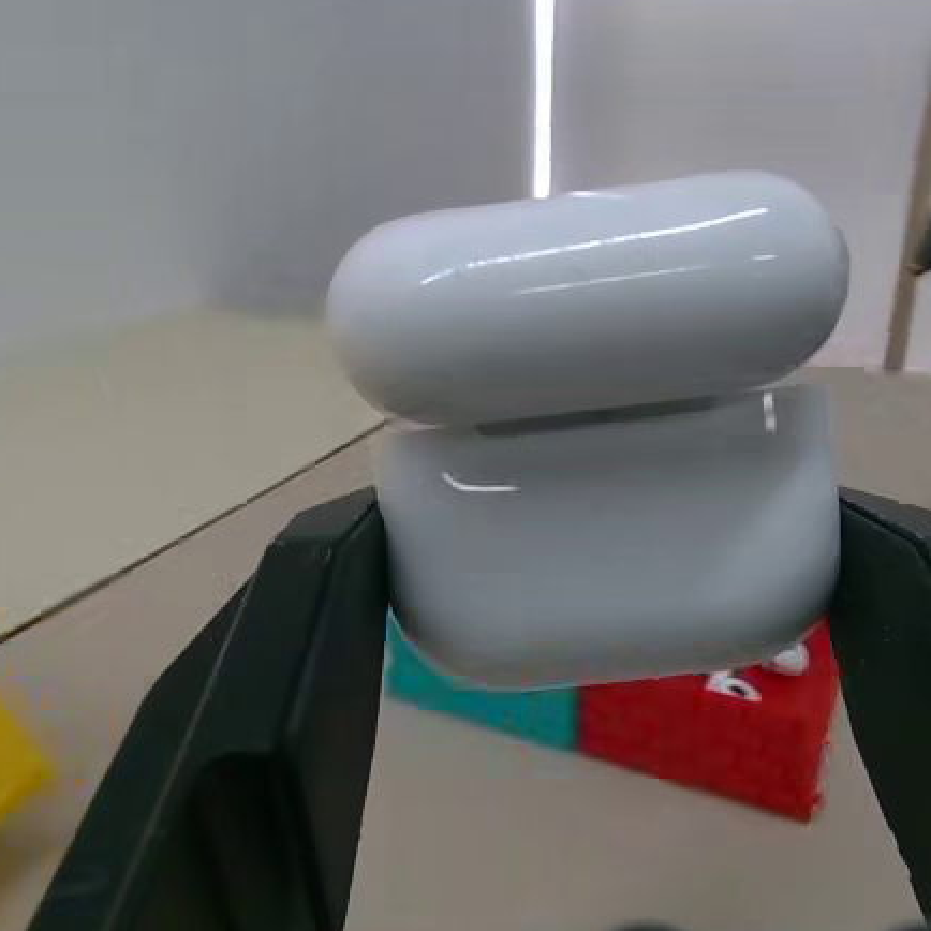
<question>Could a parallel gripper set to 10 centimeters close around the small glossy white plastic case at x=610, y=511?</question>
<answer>yes</answer>
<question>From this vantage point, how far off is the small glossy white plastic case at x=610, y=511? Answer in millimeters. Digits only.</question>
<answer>87</answer>
